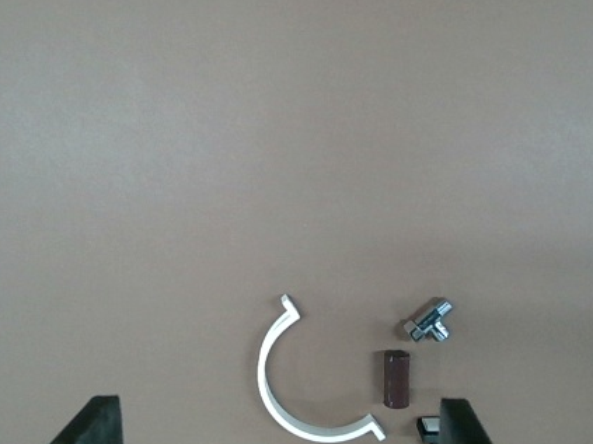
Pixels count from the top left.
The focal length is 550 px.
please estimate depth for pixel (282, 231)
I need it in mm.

620 millimeters, roughly.

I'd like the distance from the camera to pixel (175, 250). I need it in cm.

Around 62 centimeters.

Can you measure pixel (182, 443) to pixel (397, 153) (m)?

~0.42 meters

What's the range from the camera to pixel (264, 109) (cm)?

Pixel (264, 109) sits about 61 centimeters away.

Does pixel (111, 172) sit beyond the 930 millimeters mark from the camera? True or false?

false

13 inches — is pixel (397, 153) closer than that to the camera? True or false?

false

